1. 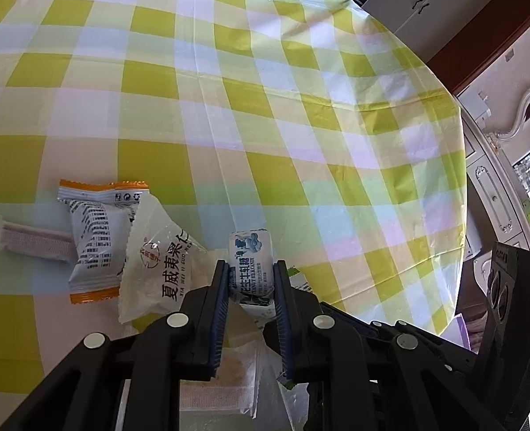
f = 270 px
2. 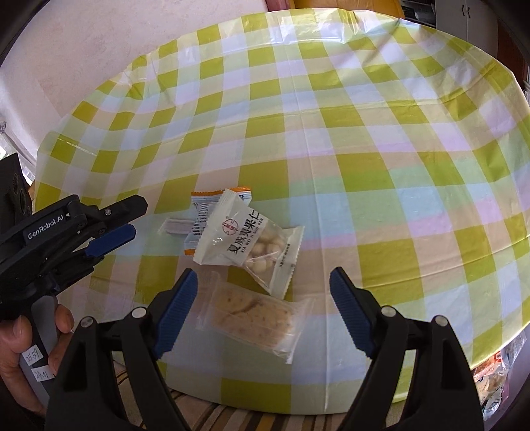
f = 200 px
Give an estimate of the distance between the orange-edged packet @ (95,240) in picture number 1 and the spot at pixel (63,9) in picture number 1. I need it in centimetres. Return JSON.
{"answer_cm": 30.2}
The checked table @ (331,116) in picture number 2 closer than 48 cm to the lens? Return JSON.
{"answer": true}
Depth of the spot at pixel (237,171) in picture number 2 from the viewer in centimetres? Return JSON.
{"answer_cm": 23.8}
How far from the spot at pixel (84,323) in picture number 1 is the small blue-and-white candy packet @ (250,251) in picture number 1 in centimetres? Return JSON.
{"answer_cm": 10.0}
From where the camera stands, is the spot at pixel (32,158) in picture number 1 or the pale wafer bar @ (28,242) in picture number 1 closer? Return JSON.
{"answer": "pale wafer bar @ (28,242) in picture number 1"}
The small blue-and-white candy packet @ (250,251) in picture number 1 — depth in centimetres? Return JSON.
{"answer_cm": 12.9}
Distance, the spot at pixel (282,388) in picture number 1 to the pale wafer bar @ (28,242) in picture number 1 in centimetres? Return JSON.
{"answer_cm": 18.0}
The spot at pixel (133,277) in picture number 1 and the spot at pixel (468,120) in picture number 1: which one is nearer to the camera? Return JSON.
{"answer": "spot at pixel (133,277) in picture number 1"}
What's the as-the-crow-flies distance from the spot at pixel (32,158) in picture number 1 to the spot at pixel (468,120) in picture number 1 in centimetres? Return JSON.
{"answer_cm": 162.9}
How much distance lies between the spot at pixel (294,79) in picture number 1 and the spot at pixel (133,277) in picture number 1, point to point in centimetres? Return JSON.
{"answer_cm": 33.8}
